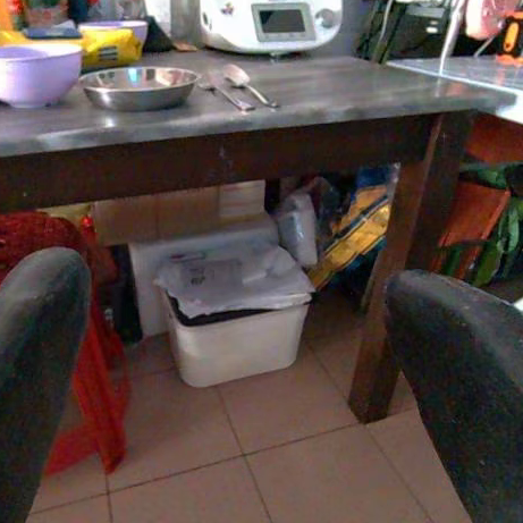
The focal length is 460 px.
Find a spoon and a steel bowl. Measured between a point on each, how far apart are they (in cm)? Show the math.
Spoon: pixel (239, 79), depth ~ 67.5 cm
Steel bowl: pixel (120, 92), depth ~ 53.6 cm
Gap in the image plane ~ 16.1 cm
Depth gap = 67.5 - 53.6 = 13.9 cm
Straight-line distance = sqrt(gap in the image plane**2 + depth gap**2) = sqrt(16.1**2 + 13.9**2) = 21.3 cm
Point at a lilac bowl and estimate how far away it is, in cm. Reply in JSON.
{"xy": [25, 75], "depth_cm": 54.8}
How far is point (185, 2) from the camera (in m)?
1.056
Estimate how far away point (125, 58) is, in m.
0.803
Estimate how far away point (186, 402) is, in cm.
107.1
